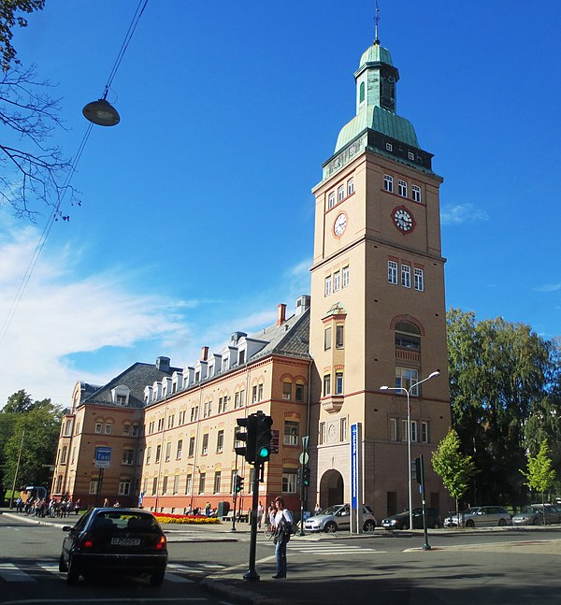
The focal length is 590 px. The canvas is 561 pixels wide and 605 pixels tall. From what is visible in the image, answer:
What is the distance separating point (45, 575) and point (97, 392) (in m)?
61.9

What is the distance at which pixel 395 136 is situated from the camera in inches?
1876

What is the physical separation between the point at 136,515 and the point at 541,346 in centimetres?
4634

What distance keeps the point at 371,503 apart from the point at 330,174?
26.6 meters

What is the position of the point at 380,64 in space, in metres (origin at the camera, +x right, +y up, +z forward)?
(8.26, 19.70, 48.56)

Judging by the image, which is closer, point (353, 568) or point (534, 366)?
point (353, 568)

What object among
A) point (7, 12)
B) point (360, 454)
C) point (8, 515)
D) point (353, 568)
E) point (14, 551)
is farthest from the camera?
point (8, 515)

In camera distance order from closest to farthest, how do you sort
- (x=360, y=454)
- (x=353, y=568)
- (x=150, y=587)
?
1. (x=150, y=587)
2. (x=353, y=568)
3. (x=360, y=454)

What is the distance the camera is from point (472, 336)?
53.9 metres

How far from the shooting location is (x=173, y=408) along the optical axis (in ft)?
205

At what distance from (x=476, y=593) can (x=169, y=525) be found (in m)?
32.0

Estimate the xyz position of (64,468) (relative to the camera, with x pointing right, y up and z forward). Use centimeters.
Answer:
(-2593, -1994, 7012)

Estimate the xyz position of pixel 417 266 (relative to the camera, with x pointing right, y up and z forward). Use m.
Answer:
(10.57, 2.81, 45.19)

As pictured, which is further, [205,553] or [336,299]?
[336,299]

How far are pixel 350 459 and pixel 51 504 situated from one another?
93.6 ft

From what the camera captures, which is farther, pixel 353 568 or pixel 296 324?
pixel 296 324

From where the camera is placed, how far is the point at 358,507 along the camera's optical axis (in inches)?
1314

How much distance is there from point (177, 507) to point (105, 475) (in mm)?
16222

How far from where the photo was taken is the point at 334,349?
42.7 meters

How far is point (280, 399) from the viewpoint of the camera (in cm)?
4353

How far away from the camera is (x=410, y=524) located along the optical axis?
3381 centimetres

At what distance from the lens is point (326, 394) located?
4253 cm

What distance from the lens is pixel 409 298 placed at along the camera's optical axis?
43875 mm
